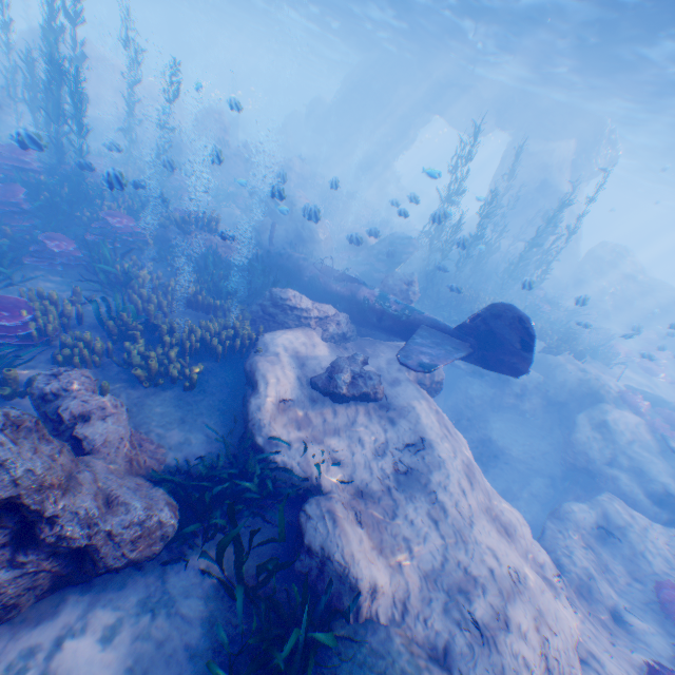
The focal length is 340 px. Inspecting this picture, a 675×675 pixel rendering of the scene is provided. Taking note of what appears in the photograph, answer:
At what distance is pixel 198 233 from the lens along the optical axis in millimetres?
12359

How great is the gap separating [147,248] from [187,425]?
24.2ft

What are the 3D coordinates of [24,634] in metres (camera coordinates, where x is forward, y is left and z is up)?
(3.59, 3.33, -3.16)

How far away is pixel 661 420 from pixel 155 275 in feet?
68.2

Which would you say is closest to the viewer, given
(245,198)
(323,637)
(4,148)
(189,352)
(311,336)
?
(323,637)

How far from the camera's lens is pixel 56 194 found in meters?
10.5

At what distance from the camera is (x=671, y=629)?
282 inches

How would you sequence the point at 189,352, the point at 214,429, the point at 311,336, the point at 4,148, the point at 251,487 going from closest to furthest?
the point at 251,487
the point at 214,429
the point at 189,352
the point at 311,336
the point at 4,148

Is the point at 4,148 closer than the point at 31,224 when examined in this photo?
No

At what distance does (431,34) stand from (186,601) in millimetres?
29471

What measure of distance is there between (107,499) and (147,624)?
4.86 feet

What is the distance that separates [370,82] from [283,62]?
3732 cm

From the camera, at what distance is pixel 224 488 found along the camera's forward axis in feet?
17.9

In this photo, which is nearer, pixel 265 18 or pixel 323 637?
pixel 323 637

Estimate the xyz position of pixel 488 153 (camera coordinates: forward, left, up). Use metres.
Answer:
(73.62, -33.02, 40.15)

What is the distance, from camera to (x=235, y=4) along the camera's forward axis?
32.7m

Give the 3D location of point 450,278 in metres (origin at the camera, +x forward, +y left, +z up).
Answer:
(19.19, -6.45, 3.33)

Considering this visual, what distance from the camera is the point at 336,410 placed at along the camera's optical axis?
7762 mm

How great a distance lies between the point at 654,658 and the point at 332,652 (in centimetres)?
683

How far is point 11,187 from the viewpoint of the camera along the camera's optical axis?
9781 mm

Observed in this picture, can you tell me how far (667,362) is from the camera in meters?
22.1

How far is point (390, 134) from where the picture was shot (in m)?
33.0

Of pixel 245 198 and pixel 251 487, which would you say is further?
pixel 245 198
